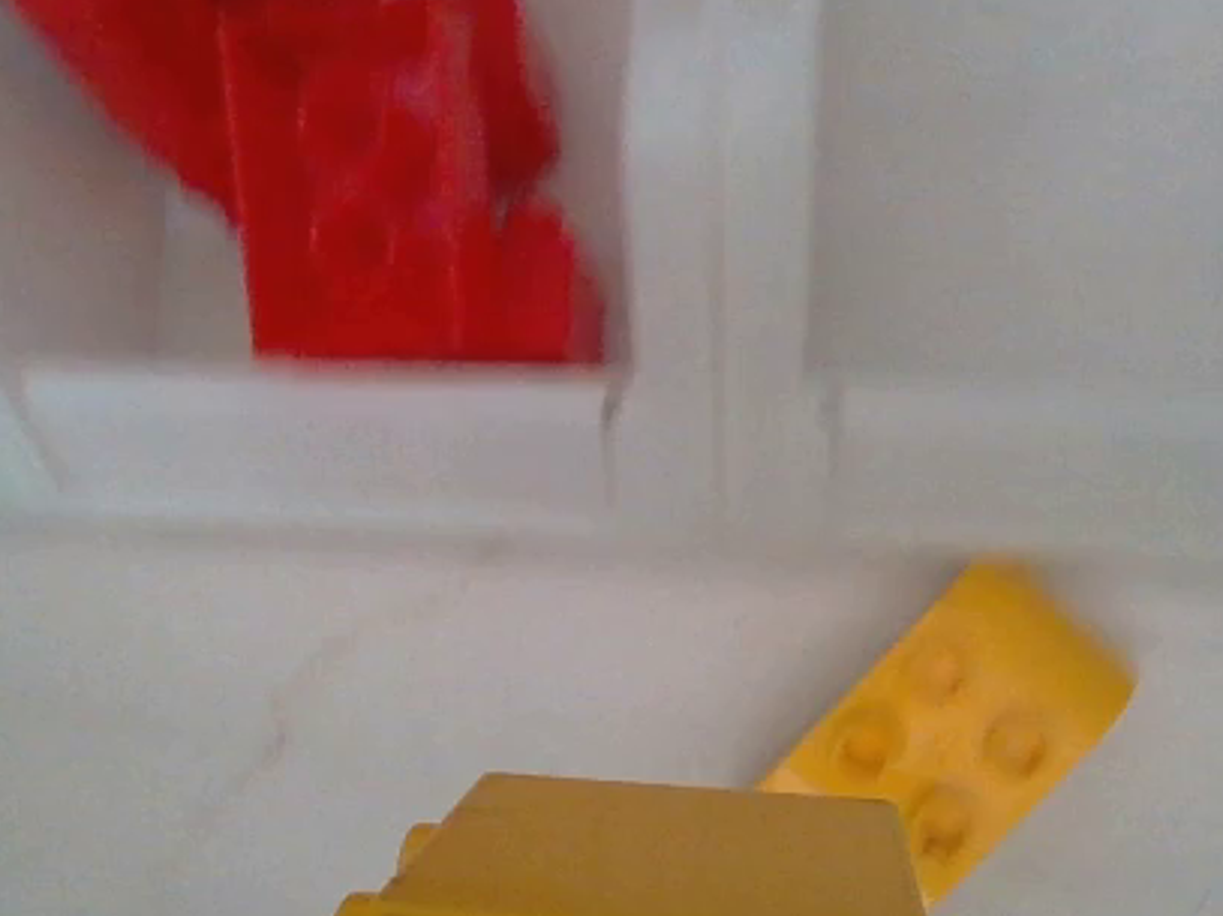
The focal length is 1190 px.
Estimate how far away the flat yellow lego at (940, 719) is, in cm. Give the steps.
Real size ~ 3.2 cm
Edges: (877, 659), (1033, 810)
Size in pixels = sqrt((1033 - 877)**2 + (810 - 659)**2) = 217 px
Distance from the camera = focal length * real size / size in pixels = 1190 * 3.2 / 217 = 17.5 cm
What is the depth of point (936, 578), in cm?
20.0
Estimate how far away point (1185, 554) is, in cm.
16.4
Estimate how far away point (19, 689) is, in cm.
22.5
